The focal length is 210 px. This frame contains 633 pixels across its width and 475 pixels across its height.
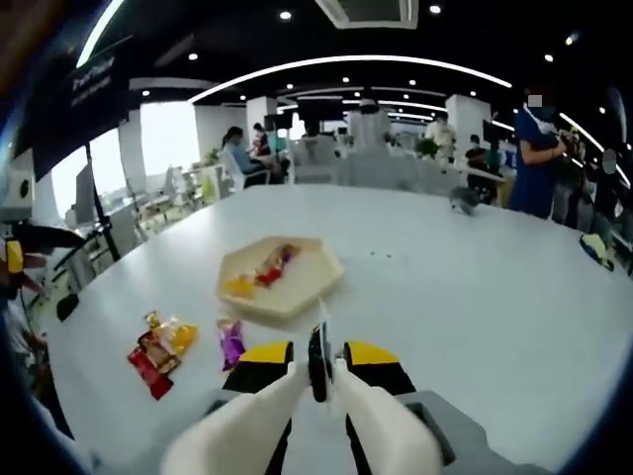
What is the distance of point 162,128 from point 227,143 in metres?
3.324

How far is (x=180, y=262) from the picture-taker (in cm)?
40.5

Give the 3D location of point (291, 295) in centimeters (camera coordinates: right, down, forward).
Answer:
(-4.3, 7.5, 30.4)

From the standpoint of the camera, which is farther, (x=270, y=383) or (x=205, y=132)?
(x=205, y=132)

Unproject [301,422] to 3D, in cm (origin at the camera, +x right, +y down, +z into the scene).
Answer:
(-1.8, 16.8, 14.7)

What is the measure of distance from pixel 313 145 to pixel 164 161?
4162mm

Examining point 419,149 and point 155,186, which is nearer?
point 419,149

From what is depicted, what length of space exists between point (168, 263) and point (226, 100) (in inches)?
255.73

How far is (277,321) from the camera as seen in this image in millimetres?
269

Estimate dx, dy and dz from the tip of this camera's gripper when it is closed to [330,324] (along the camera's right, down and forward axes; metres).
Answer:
(0.003, 0.049, 0.136)

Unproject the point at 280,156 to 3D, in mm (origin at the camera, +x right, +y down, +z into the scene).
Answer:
(-748, -1661, 3655)

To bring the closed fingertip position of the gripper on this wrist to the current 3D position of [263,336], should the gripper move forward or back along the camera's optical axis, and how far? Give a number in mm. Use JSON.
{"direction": "forward", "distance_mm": 116}

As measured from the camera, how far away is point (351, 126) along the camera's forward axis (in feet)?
6.315

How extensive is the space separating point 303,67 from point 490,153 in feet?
14.007

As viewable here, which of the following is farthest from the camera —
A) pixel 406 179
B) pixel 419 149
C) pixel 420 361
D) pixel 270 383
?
pixel 419 149

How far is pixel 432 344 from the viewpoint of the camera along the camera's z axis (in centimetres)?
21.5

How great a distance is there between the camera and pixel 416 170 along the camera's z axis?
0.948 meters

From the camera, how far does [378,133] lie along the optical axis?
1820mm

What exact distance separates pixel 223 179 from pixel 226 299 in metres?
3.793

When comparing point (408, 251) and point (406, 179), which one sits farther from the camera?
point (406, 179)

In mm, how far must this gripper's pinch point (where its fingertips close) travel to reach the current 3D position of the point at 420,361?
150

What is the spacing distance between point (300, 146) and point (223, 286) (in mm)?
1783

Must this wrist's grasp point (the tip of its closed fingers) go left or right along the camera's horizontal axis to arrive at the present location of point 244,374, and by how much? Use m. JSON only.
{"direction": "left", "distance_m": 0.040}

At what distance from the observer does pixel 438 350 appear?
20.5 centimetres

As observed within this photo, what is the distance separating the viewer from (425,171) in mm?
944

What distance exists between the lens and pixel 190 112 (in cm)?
386.4

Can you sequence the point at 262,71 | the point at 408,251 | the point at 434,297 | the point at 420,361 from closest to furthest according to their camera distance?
the point at 420,361
the point at 434,297
the point at 408,251
the point at 262,71
